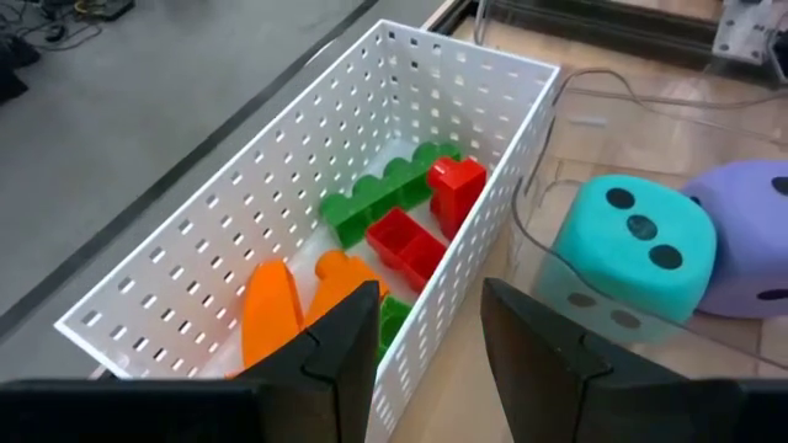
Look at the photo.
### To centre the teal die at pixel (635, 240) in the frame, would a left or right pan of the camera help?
right

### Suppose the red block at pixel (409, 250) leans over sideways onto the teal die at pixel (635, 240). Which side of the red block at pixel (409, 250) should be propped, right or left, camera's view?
right

